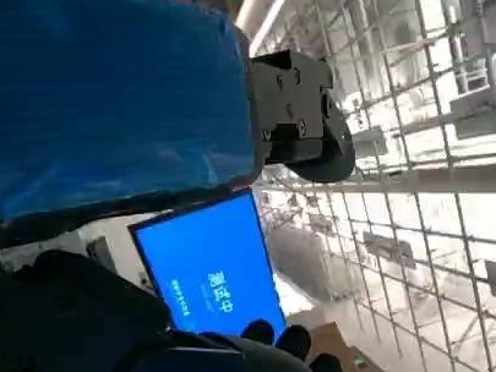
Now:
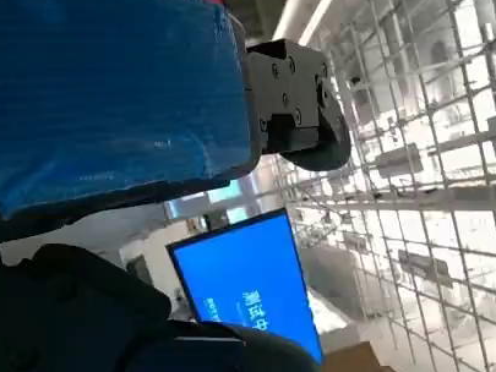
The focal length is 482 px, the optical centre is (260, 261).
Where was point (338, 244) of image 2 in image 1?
[304, 226]
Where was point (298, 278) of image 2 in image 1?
[263, 260]
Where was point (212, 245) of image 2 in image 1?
[175, 226]
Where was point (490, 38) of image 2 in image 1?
[453, 21]
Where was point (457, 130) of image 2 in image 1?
[420, 112]
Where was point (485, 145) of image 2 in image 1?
[448, 127]
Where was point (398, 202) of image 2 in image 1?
[363, 184]
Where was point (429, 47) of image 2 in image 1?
[393, 28]
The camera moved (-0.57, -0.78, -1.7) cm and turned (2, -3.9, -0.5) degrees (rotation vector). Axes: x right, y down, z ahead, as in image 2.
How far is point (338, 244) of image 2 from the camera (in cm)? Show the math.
Match in image 1: (304, 226)
Lens distortion: small
Corrected for the turn = (304, 226) rotated by (-2, 3.9, 0.5) degrees = (337, 243)
Disparity in x = 337 - 338 = -1 px, too small to triangulate
Depth by eye ≈ 647.5 cm
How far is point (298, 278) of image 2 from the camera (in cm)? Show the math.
Match in image 1: (263, 260)
Lens distortion: small
Corrected for the turn = (263, 260) rotated by (-2, 3.9, 0.5) degrees = (296, 277)
Disparity in x = 296 - 298 = -2 px, too small to triangulate
Depth by eye ≈ 148.3 cm
